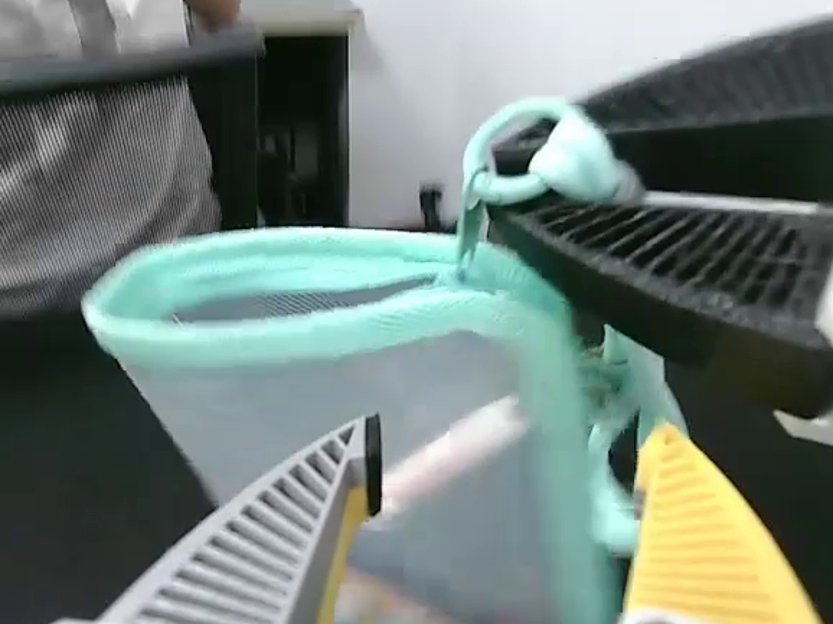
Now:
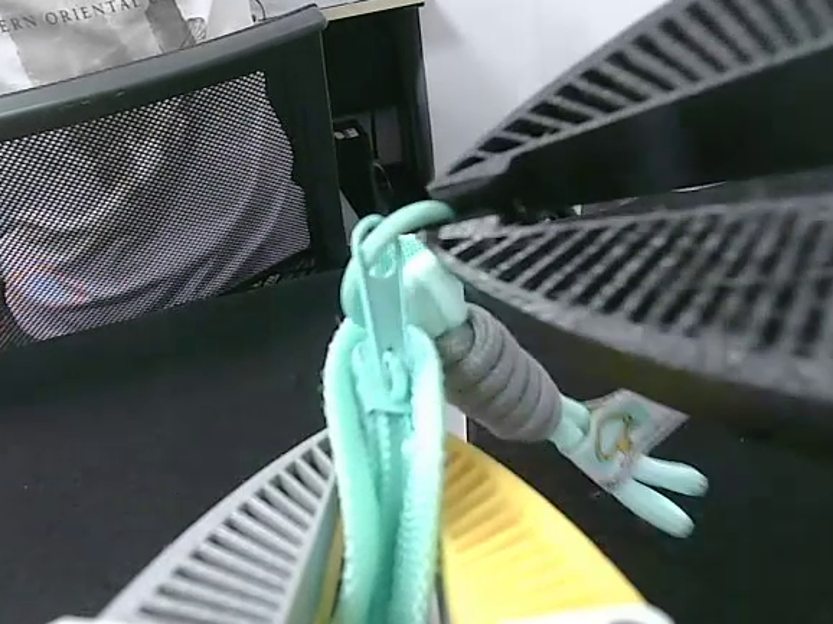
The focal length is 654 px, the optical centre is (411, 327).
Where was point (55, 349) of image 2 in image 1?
out of view
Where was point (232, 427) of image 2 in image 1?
[124, 431]
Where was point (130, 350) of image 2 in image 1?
[18, 345]
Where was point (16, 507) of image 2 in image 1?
out of view
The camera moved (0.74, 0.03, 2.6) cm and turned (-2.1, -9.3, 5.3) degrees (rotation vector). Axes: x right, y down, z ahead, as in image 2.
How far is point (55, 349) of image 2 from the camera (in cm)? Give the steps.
Match in image 1: out of view, so can't triangulate
Depth ≈ 50.7 cm
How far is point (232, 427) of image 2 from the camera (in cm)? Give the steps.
Match in image 1: (124, 431)
Lens distortion: small
Without the rotation = (124, 431) rotated by (2.1, 9.3, -5.3) degrees = (253, 421)
Shift in x = 253 − 232 = 21 px
Pixels from centre = 253 − 411 = -158 px
Depth = (focal length × move right − pixels from centre × move ahead) / shift = (654 × 0.74 − (-158) × 2.6) / 21 = (483.96 − (-410.8)) / 21 = 894.76 / 21 = 42.6 cm
